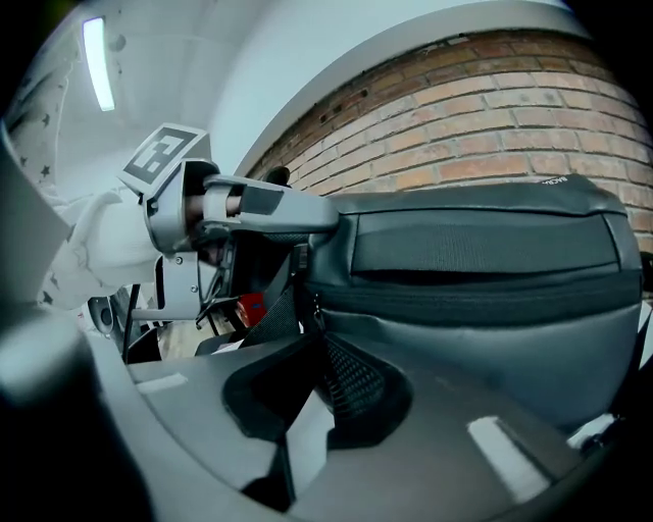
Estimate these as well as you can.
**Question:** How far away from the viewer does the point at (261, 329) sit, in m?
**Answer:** The point at (261, 329) sits about 0.122 meters away.

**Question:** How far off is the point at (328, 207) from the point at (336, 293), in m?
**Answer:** Straight line: 0.066 meters.

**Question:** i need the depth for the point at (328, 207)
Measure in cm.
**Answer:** It's roughly 11.5 centimeters from the lens.

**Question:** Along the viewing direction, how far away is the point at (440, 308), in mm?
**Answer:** The depth is 93 millimeters.

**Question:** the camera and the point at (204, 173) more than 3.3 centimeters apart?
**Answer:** yes

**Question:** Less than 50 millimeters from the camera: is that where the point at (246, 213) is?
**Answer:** no

